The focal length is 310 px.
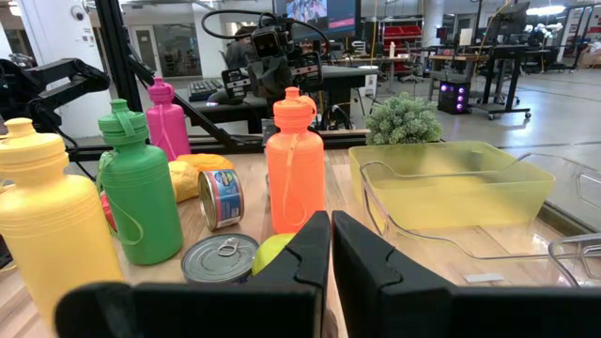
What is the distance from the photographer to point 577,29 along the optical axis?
4834 mm

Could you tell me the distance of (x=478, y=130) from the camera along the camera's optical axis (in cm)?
366.1

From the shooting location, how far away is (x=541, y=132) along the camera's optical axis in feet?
11.471

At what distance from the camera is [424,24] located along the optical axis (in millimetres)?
5072

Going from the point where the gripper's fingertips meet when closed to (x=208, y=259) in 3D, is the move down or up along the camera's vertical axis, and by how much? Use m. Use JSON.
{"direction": "down", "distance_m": 0.079}

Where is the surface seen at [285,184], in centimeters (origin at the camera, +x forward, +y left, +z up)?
(35.4, 1.7, -1.6)

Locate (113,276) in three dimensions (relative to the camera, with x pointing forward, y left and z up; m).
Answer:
(0.310, 0.192, -0.108)

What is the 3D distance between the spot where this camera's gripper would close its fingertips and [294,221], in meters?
0.268

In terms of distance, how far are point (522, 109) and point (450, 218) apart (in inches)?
185.82

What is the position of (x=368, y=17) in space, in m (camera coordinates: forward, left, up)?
(5.043, -1.121, 2.544)

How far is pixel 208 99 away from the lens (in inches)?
40.19

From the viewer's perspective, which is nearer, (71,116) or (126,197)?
(126,197)

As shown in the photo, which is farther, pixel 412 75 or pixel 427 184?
pixel 412 75

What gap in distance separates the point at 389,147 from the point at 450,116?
14.065 feet

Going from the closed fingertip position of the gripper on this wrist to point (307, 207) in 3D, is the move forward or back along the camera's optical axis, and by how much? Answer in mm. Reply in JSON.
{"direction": "forward", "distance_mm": 257}

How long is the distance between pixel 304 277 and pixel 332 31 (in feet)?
3.667

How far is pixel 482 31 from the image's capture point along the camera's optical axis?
4544 mm

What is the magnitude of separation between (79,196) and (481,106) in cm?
501.7

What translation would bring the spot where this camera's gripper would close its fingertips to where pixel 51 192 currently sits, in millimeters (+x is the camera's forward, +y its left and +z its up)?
(144, 219, 1)

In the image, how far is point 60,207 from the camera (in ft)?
0.828

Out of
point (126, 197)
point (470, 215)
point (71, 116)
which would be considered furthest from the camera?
point (71, 116)

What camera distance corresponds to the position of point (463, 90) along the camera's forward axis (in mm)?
4319

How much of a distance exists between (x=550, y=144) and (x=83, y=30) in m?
5.184

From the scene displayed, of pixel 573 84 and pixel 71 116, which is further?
pixel 573 84

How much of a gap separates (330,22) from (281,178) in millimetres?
880

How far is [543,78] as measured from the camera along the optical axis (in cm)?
556.6

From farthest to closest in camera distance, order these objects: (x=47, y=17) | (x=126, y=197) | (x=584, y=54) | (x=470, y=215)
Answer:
(x=584, y=54), (x=47, y=17), (x=470, y=215), (x=126, y=197)
